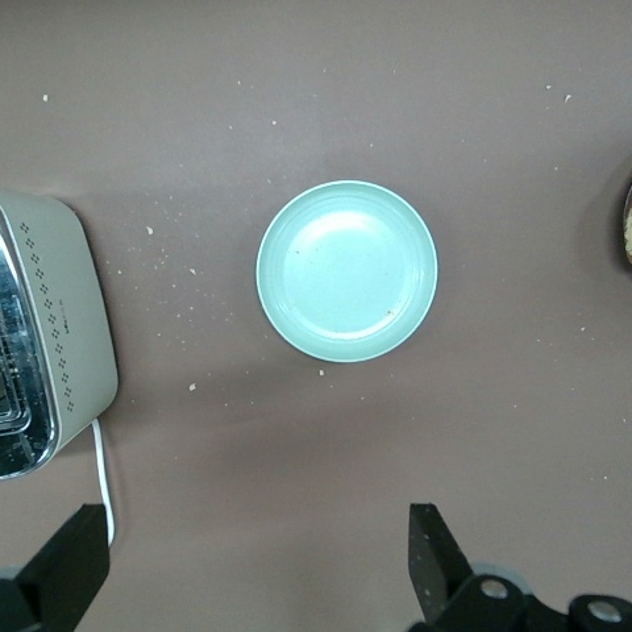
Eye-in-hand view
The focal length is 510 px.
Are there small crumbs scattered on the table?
Yes, small pale crumbs are scattered across the surface.
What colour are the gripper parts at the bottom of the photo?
Black
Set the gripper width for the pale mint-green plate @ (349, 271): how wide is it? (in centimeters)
20.0 cm
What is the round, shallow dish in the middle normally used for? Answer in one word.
Serving
